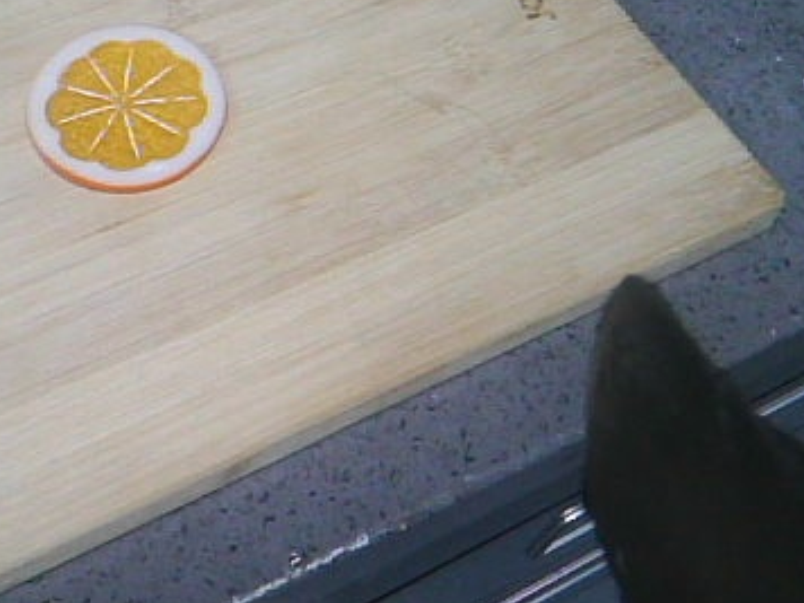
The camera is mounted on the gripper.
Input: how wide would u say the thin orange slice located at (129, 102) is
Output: 5.6 centimeters
